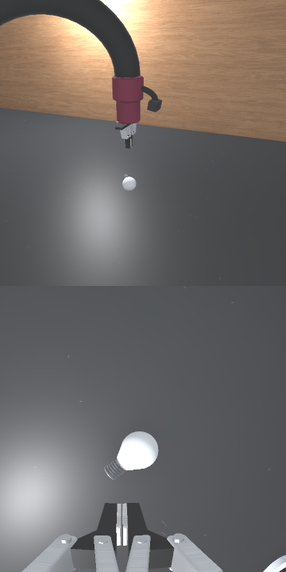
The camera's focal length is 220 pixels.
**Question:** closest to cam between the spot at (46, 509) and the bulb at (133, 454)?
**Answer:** The bulb at (133, 454) is closest.

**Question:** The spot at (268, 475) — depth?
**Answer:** It's roughly 26.2 centimetres from the lens.

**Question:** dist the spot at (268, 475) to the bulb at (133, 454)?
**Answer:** I get 19.8 centimetres.

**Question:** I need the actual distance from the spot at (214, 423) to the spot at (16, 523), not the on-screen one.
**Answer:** About 27.6 centimetres.

